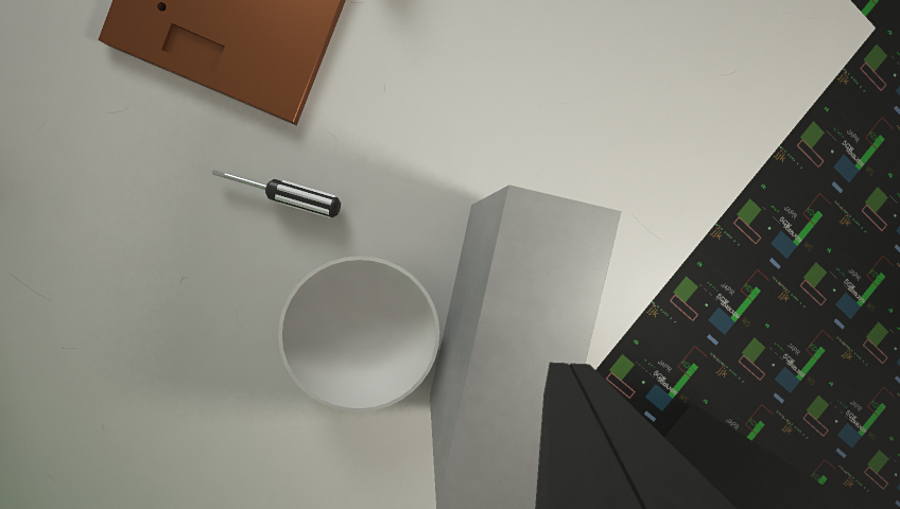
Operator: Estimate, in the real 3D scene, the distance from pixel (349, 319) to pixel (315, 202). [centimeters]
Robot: 10.7
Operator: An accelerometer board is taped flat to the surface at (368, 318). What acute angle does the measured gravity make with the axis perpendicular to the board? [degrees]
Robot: 0
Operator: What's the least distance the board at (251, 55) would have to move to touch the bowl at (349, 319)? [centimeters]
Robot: 12.4
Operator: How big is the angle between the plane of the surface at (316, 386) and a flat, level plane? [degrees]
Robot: 74
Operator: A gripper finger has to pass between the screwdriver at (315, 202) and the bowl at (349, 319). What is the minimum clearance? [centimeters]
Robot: 4.2
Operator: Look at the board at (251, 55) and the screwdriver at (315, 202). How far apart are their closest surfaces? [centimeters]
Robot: 4.9
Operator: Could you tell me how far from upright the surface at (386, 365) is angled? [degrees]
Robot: 52
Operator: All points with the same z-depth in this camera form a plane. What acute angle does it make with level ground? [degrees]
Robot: 6
